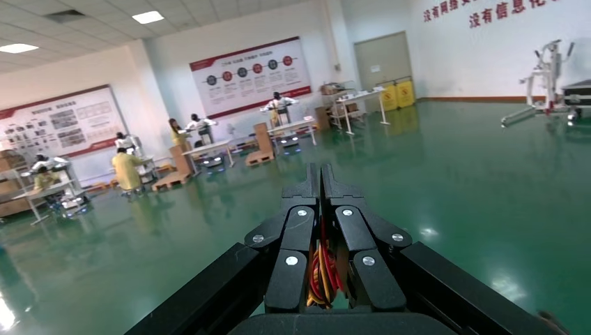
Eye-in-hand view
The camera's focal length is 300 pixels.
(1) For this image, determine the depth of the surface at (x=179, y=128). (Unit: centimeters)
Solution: 760.9 centimeters.
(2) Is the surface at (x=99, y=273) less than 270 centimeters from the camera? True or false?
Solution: False.
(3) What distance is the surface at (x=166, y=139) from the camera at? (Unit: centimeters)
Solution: 786.3 centimeters.
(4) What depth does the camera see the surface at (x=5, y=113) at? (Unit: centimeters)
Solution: 679.6 centimeters.
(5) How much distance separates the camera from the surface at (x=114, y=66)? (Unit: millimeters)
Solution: 7270 millimeters.
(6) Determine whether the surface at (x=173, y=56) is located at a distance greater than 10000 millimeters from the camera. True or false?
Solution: False.
